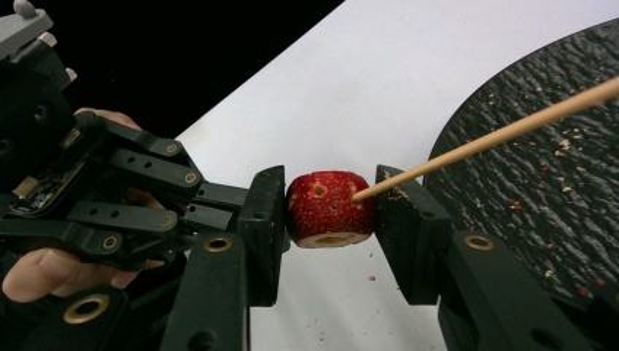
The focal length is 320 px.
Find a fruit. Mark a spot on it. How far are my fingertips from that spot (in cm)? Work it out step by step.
Where the fingertips would meet: pixel (333, 199), depth ≈ 11.2 cm
Fruit: pixel (329, 223), depth ≈ 9.1 cm
Ahead = object depth − fingertip depth = 9.1 − 11.2 = -2.1 cm
Right of the fingertips ≈ -0.3 cm
Down from the fingertips ≈ 0.5 cm
Distance = √(ahead² + right² + down²) = √((-2.1)² + (-0.3)² + 0.5²) = 2.2 cm
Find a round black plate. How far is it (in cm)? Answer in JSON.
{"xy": [532, 192], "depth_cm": 15.4}
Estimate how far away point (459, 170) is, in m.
0.17
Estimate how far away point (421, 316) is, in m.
0.16
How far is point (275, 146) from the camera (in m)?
0.32
